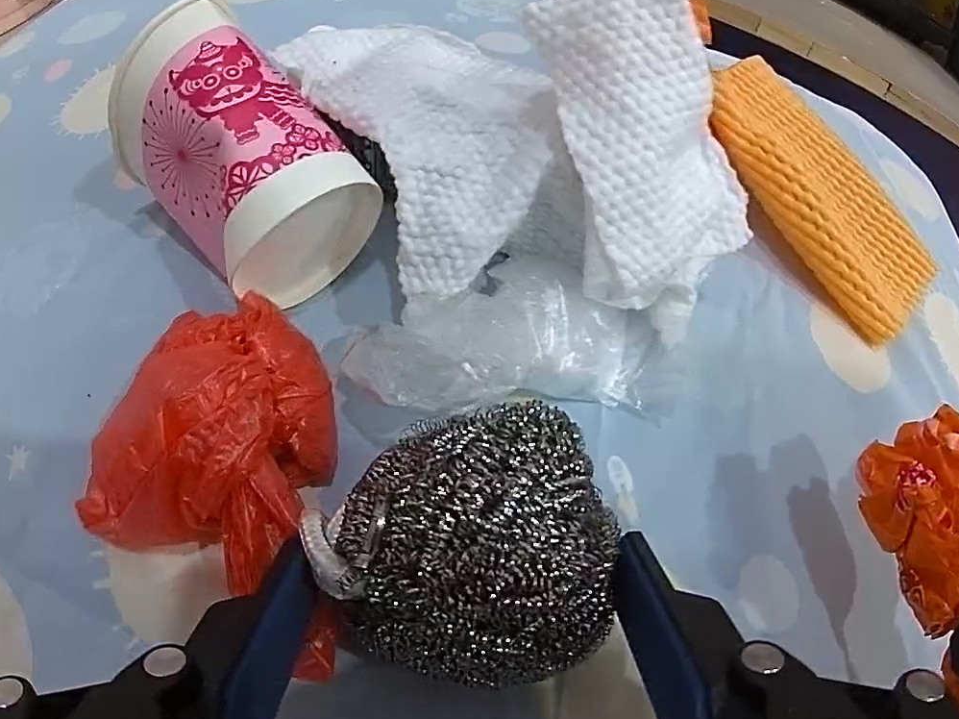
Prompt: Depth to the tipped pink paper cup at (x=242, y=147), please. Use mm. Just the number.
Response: 134

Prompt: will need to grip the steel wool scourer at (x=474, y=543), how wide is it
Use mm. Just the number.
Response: 56

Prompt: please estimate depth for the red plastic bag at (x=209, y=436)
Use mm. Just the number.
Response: 116

